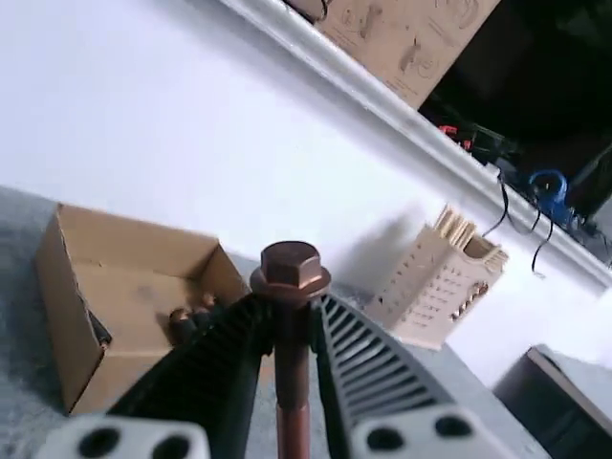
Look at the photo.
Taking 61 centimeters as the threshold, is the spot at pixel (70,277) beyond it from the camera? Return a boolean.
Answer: false
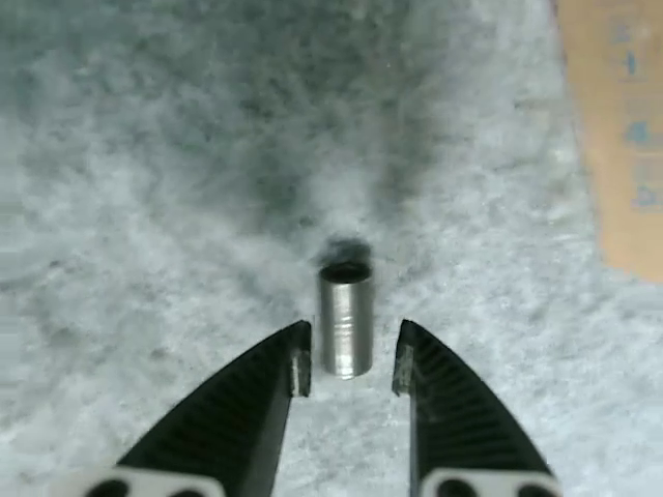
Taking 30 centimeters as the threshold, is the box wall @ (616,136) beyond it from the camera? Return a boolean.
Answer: false
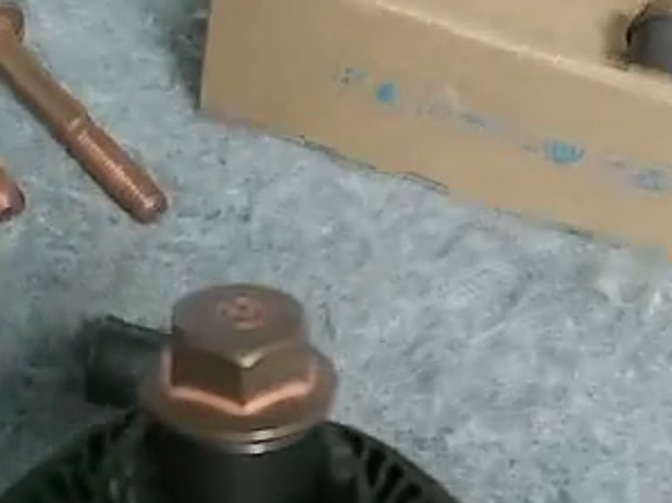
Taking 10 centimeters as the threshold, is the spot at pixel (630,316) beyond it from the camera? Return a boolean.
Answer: true
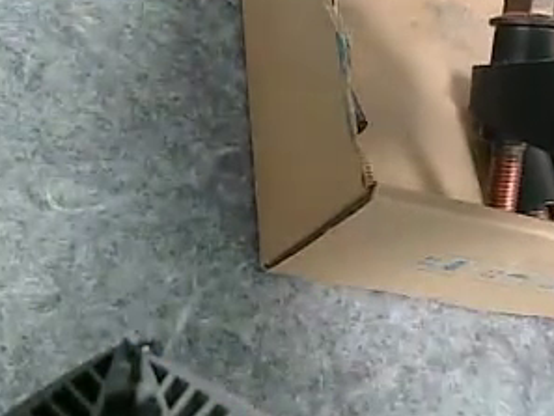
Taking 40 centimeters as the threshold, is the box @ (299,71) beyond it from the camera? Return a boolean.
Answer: false
